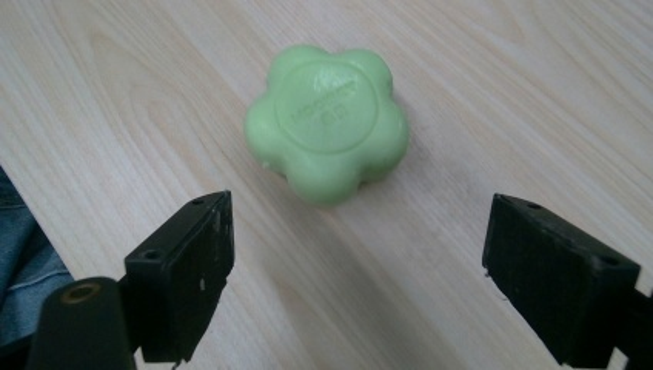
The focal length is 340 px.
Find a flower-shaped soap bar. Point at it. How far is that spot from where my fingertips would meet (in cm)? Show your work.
Where the fingertips would meet: pixel (352, 204), depth ≈ 11.2 cm
Flower-shaped soap bar: pixel (327, 127), depth ≈ 12.4 cm
Ahead = object depth - fingertip depth = 12.4 - 11.2 = 1.2 cm
Right of the fingertips ≈ -0.8 cm
Down from the fingertips ≈ -2.8 cm
Straight-line distance = √(ahead² + right² + down²) = √(1.2² + (-0.8)² + (-2.8)²) = 3.1 cm
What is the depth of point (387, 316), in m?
0.144
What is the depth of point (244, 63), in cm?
16.9
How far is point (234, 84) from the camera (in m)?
0.167
